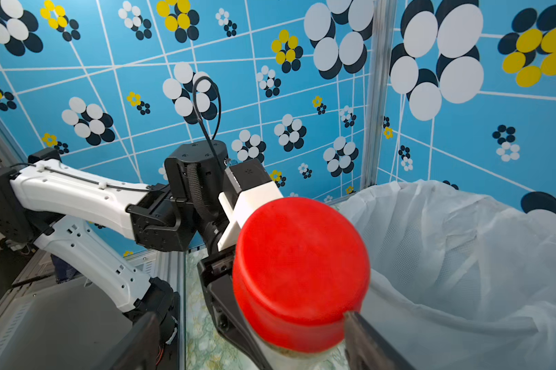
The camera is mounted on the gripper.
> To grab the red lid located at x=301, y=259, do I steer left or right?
Right
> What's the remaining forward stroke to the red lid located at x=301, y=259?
About 1.7 centimetres
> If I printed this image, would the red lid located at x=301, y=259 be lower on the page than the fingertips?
No
